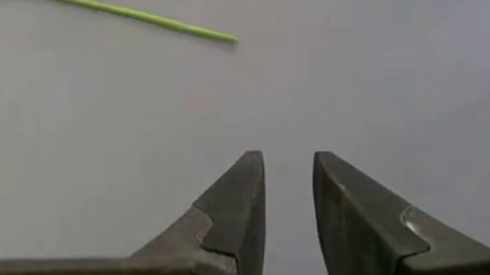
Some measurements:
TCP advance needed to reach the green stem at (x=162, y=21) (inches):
7.2
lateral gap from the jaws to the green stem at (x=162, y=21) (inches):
2.7 left
